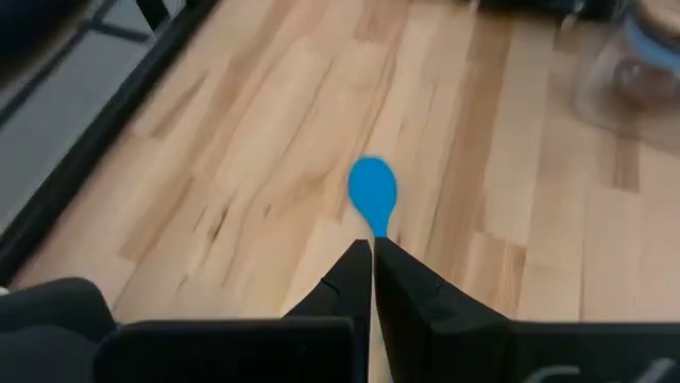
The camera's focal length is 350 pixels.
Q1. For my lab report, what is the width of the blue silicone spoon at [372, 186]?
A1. 41 mm.

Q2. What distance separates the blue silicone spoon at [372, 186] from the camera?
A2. 314 mm.

